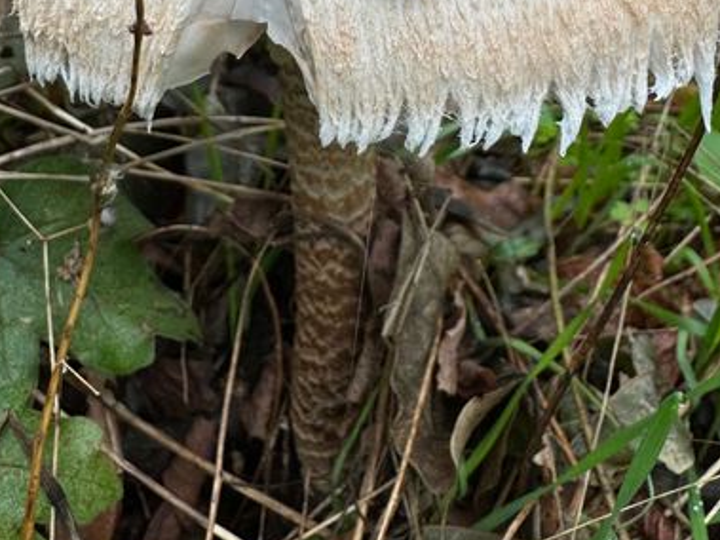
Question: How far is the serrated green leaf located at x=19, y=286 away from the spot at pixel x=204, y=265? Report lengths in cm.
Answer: Somewhere around 6.3 cm.

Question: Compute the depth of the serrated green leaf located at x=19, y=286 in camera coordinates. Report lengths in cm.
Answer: The depth is 33.0 cm.

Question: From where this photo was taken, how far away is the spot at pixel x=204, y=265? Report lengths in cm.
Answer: Roughly 38.4 cm.

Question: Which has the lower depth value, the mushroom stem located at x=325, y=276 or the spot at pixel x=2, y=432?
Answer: The spot at pixel x=2, y=432 sits closer.

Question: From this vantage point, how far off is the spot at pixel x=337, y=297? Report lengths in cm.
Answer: 35.1 cm from the camera.

